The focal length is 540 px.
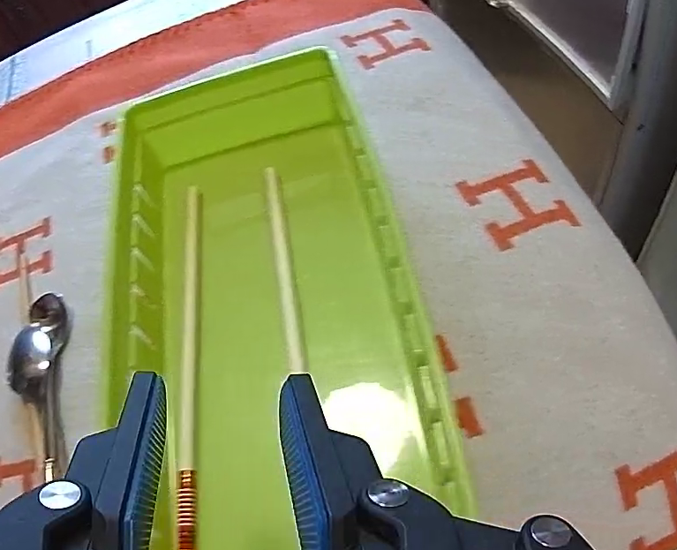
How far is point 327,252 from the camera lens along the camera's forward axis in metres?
0.250

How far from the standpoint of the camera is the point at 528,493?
18.3cm

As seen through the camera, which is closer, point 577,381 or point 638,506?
point 638,506

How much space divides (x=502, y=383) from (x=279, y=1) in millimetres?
328

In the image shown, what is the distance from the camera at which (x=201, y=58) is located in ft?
1.174

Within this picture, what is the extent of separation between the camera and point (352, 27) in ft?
1.137

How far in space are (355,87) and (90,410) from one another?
23.2cm

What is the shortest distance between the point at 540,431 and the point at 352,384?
7.8cm

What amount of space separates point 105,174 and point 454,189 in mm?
207

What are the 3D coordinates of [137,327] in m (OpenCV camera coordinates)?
(-0.083, 0.022, 0.213)

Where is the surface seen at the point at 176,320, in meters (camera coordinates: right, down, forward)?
(-0.074, 0.021, 0.242)

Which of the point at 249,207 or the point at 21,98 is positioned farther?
the point at 21,98

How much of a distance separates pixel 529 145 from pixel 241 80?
0.511 ft

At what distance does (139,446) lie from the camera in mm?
91

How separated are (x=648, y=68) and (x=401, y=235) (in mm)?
492

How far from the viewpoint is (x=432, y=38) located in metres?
0.329

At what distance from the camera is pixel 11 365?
0.234m

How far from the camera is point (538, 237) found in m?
0.239

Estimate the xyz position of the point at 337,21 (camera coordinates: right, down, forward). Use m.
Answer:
(0.006, -0.177, 0.354)

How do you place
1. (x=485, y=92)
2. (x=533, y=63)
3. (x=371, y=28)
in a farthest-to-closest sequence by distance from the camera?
1. (x=533, y=63)
2. (x=371, y=28)
3. (x=485, y=92)

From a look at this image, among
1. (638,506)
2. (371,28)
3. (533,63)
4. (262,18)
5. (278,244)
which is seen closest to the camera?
(638,506)

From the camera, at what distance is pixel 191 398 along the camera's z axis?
21.7 centimetres

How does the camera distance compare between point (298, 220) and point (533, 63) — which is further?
point (533, 63)
